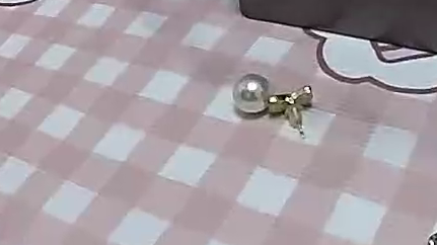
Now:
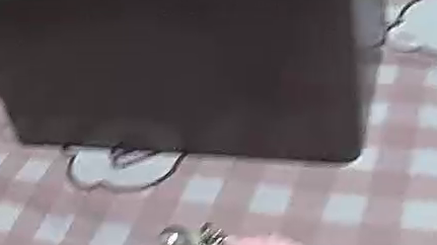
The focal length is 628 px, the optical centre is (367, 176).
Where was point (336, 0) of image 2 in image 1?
out of view
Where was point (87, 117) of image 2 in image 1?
out of view
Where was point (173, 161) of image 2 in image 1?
out of view
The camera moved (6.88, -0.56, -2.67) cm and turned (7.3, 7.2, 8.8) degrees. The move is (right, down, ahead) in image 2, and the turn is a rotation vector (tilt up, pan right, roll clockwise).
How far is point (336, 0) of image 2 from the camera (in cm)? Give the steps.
In image 1: out of view, so can't triangulate
Estimated depth ≈ 16.7 cm
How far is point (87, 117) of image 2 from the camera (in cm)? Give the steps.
In image 1: out of view, so can't triangulate
Estimated depth ≈ 20.9 cm
